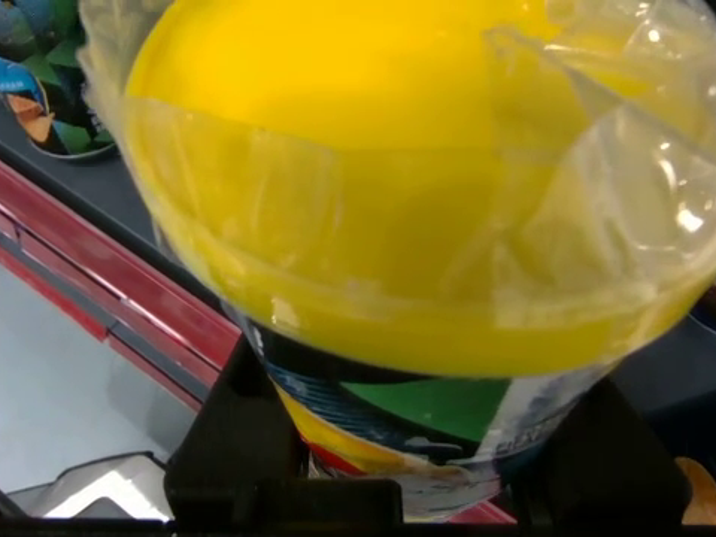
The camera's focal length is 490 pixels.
how far between the surface at (x=149, y=403) and the surface at (x=11, y=290)
Report lengths in m.
0.479 m
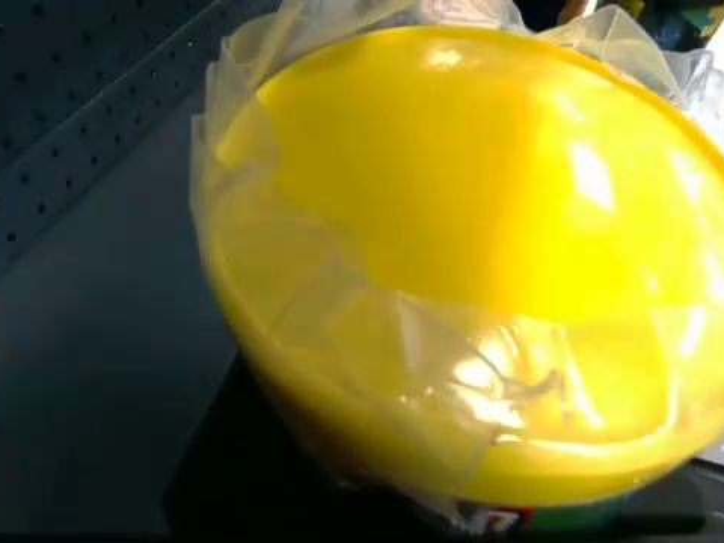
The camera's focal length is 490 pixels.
how far between the surface at (x=49, y=350) and the surface at (x=168, y=328)
Report lengths in m.
0.060 m
